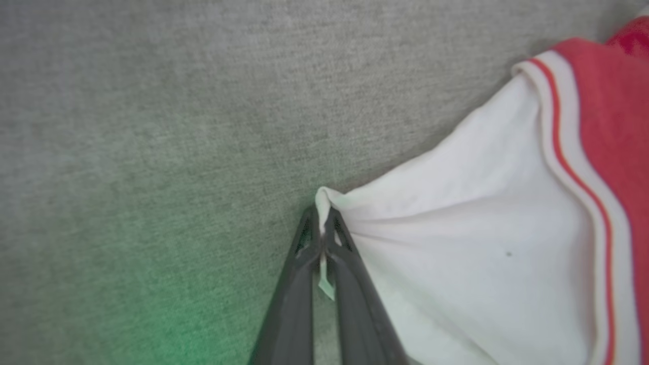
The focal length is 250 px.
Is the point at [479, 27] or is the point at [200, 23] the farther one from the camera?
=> The point at [479, 27]
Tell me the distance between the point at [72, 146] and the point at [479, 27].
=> 16.6 cm
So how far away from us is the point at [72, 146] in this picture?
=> 7.8 cm
